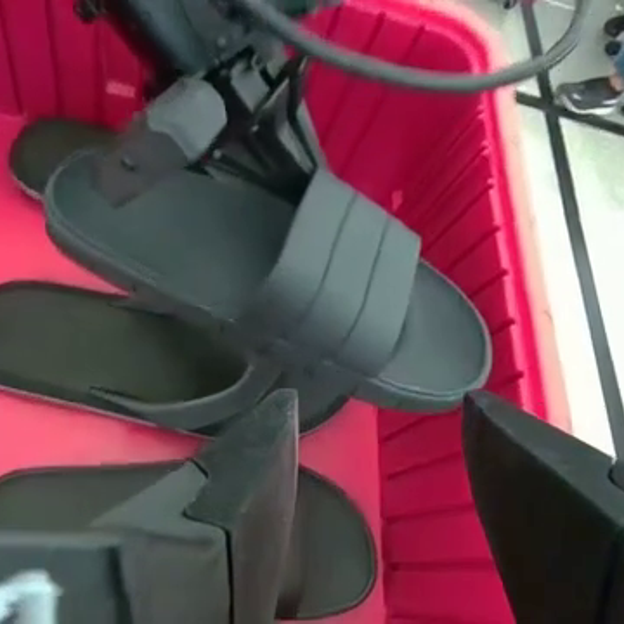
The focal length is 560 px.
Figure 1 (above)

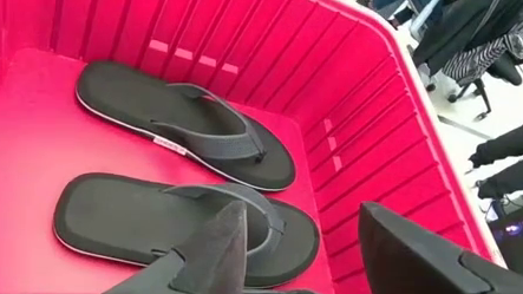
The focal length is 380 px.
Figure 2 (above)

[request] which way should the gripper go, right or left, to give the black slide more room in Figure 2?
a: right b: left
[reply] a
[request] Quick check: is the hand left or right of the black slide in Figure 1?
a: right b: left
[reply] a
